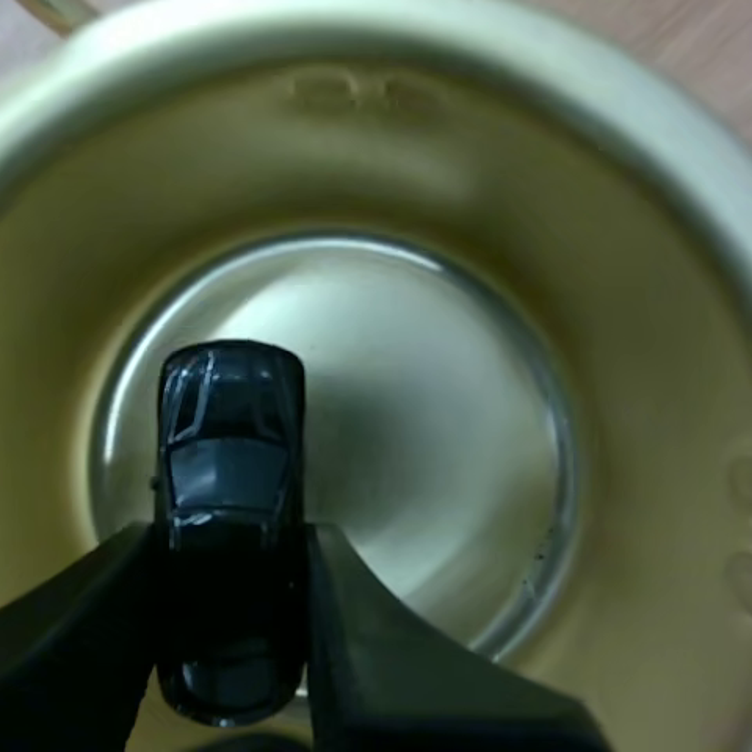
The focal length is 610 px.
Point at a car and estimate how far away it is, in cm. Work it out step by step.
Pixel: (229, 500)
Endpoints: (157, 534), (303, 532)
Span in pixels = √((303 - 157)² + (534 - 532)²) = 146 px
True span ≈ 2.5 cm
Depth = focal length · true span / span in pixels = 610 · 2.5 / 146 = 10.4 cm
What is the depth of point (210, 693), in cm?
10.5
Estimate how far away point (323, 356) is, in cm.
15.2
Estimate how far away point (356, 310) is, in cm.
15.0
